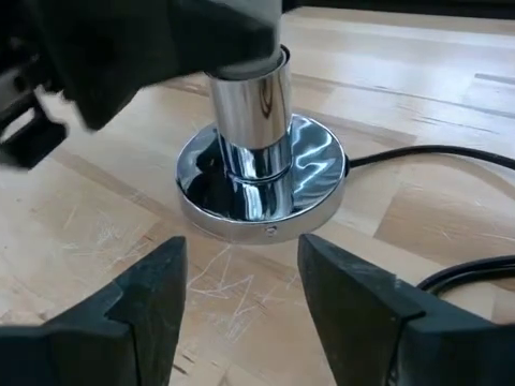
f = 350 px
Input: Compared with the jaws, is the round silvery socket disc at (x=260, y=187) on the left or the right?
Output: right
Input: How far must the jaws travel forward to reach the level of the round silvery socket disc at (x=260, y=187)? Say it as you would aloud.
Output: eighty-two millimetres
